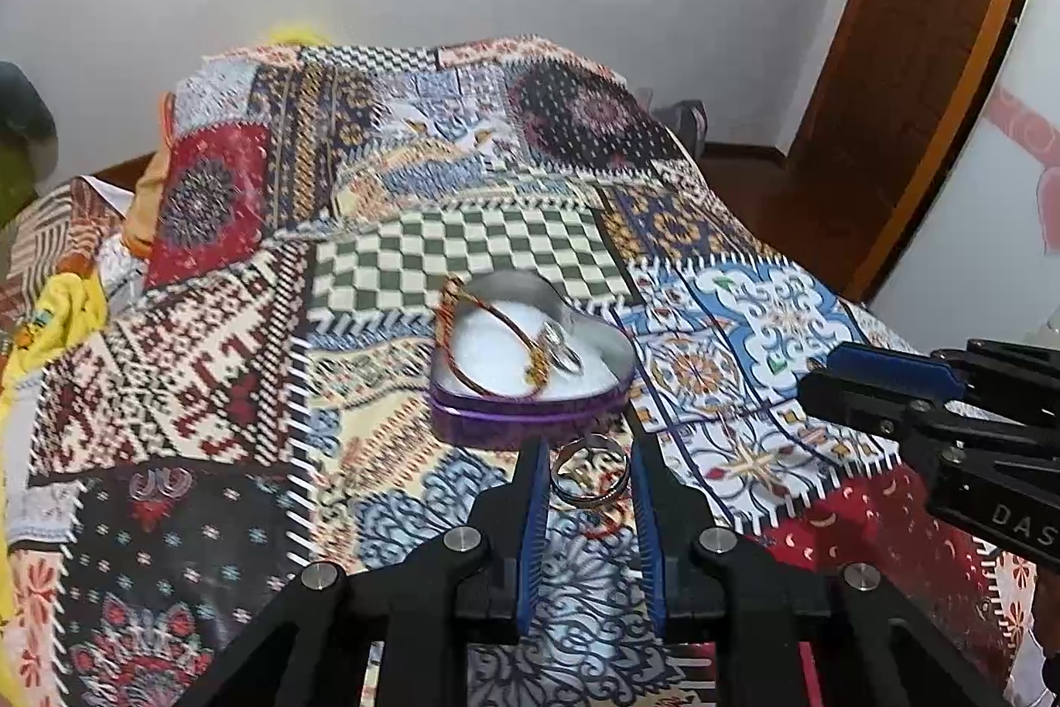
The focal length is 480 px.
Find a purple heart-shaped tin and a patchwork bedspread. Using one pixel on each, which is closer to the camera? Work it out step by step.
Purple heart-shaped tin: at (530, 408), depth ≈ 19.8 cm
Patchwork bedspread: at (468, 249), depth ≈ 30.9 cm
Comparison: 19.8 < 30.9
Closer to the camera: purple heart-shaped tin
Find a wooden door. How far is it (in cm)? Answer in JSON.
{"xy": [924, 25], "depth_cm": 120.8}
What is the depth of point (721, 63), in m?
1.669
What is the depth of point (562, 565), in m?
0.167
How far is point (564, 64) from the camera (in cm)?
70.8
